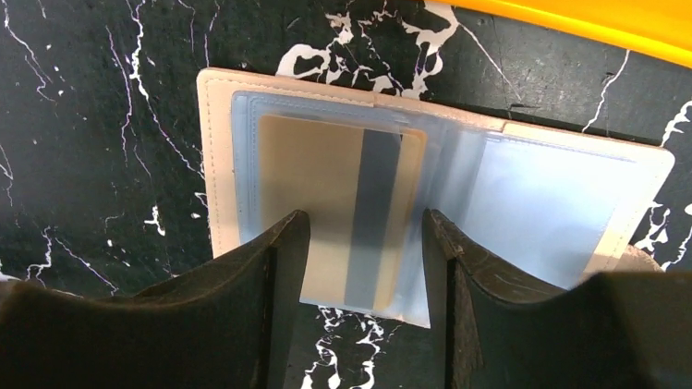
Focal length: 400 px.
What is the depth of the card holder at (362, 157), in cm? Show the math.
Actual size ≈ 16.1 cm
Edge pixels: (207, 171), (621, 252)
Size in pixels = √((621 - 207)² + (252 - 171)²) = 422 px
Distance = focal length × actual size / size in pixels = 400 × 16.1 / 422 = 15.3 cm
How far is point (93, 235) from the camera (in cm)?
18.2
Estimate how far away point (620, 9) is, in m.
0.080
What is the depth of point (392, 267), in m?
0.168
